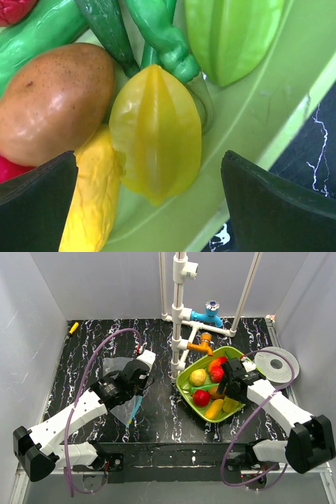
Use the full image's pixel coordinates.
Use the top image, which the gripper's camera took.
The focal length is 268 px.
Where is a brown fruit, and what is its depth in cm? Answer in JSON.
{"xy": [52, 101], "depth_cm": 14.0}
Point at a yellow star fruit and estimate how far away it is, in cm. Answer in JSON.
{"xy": [156, 129], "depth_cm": 15.3}
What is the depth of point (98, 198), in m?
0.187
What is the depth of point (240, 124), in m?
0.169
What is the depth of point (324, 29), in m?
0.132
